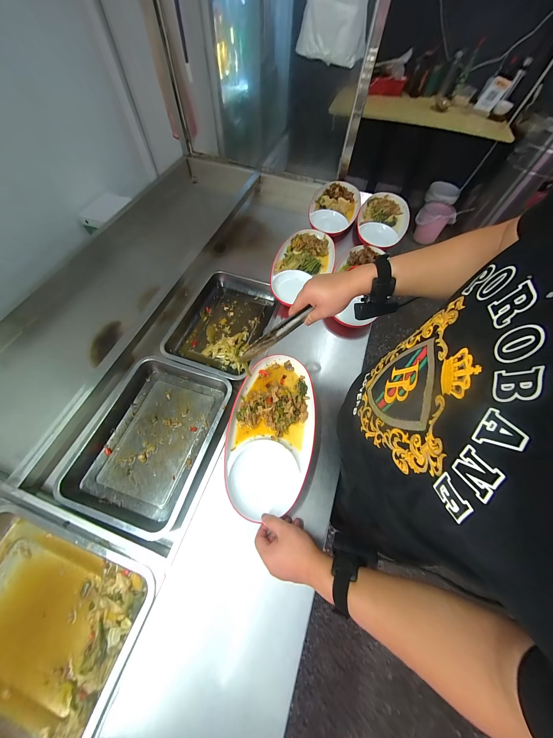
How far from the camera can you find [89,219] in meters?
1.277

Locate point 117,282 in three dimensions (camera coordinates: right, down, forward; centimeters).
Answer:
(-63.3, -34.6, 94.0)

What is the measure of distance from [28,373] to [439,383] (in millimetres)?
945

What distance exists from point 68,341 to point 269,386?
658mm

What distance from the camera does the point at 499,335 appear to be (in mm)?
183

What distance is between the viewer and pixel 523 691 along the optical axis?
18.2 cm

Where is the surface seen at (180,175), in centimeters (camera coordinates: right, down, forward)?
(-43.6, -87.8, 107.1)

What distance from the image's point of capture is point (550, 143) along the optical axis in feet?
4.942

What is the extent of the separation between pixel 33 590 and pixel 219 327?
0.659m

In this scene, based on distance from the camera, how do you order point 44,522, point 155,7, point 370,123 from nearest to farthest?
1. point 44,522
2. point 155,7
3. point 370,123

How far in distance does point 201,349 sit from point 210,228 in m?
0.791

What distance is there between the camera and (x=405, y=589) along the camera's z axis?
0.987 feet

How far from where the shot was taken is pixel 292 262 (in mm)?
743

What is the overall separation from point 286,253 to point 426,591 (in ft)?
2.711

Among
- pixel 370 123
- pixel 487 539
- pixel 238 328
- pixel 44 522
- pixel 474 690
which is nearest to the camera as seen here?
pixel 487 539

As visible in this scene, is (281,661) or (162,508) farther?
(162,508)

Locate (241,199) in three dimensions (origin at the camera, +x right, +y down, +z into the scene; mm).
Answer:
(-157, -764, 1065)

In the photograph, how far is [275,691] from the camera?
36.6 centimetres

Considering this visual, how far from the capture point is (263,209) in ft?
3.375

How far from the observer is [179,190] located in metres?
1.028

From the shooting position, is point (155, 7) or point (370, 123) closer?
point (155, 7)

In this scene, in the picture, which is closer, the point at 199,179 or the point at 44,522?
the point at 44,522

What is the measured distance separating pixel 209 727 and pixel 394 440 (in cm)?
51.9
